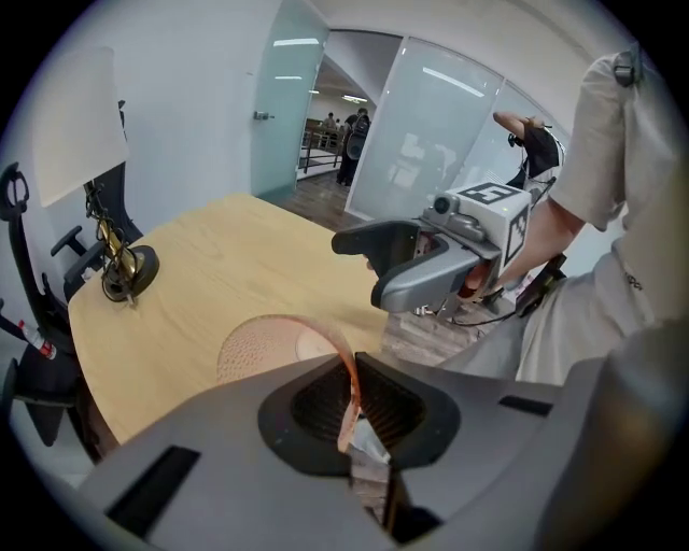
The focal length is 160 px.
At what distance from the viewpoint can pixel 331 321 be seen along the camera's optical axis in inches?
10.60

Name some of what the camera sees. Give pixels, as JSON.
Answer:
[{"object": "cup", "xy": [269, 342]}]

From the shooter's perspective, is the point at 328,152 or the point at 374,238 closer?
the point at 374,238

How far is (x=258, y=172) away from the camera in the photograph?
1493mm

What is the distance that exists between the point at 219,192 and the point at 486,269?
6.096ft

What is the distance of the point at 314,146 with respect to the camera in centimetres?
279.8

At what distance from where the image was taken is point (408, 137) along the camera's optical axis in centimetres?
139.3

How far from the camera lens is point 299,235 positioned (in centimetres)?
39.9

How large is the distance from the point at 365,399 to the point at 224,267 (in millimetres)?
321

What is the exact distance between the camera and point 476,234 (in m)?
0.120

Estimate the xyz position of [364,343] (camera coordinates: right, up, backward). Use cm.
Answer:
(2.7, -11.4, -25.9)

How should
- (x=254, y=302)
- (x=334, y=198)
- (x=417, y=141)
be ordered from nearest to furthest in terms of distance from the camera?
(x=254, y=302), (x=417, y=141), (x=334, y=198)

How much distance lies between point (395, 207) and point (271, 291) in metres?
2.082

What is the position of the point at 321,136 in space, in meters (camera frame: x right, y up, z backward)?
(-0.549, 2.848, -2.696)

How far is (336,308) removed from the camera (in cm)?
28.9

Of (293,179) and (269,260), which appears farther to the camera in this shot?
(293,179)

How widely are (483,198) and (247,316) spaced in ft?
1.106

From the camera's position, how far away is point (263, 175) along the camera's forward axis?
157.7 centimetres
